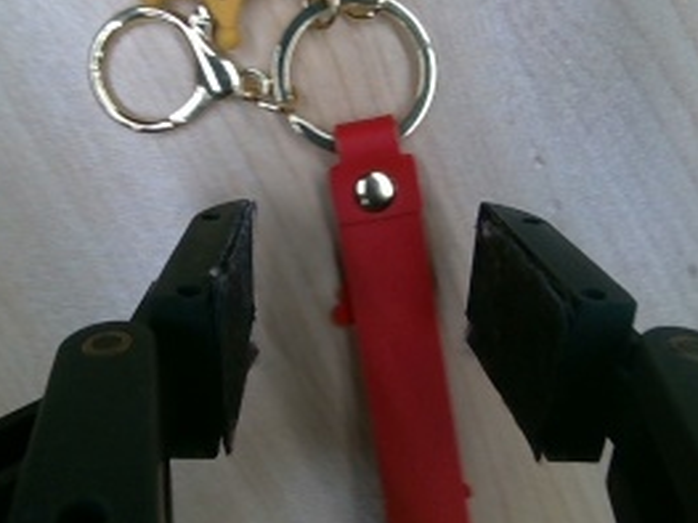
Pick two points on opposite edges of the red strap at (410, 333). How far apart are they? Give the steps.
True size ≈ 1.4 cm
Edge pixels: (358, 342), (439, 329)
Size in the image = √((439 − 358)² + (342 − 329)²) = 82 px
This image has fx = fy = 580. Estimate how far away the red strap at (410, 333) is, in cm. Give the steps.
Distance from the camera = focal length × true size / size in the image = 580 × 1.4 / 82 = 9.9 cm
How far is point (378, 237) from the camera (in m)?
0.095
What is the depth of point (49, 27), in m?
0.109
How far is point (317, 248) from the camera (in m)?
0.118
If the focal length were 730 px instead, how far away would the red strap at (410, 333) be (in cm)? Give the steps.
Distance from the camera = focal length × true size / size in the image = 730 × 1.4 / 82 = 12.5 cm
